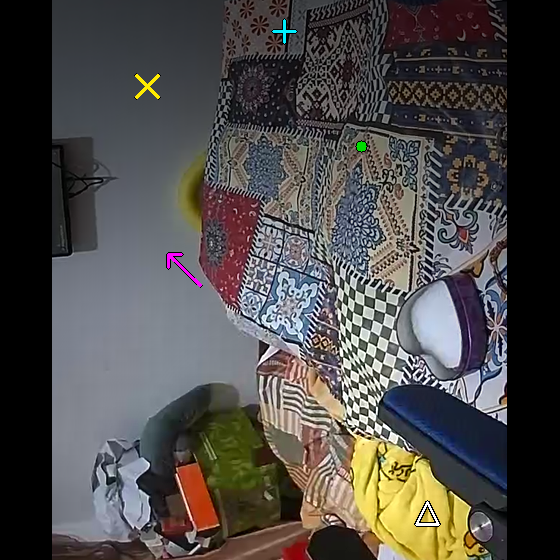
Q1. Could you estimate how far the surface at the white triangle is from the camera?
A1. 60.3 cm.

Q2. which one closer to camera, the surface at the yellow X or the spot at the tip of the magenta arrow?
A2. The surface at the yellow X.

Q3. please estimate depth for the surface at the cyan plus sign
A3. 76.0 cm.

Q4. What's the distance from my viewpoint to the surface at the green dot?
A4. 52.4 cm.

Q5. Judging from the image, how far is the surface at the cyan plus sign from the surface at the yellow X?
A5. 85.0 cm.

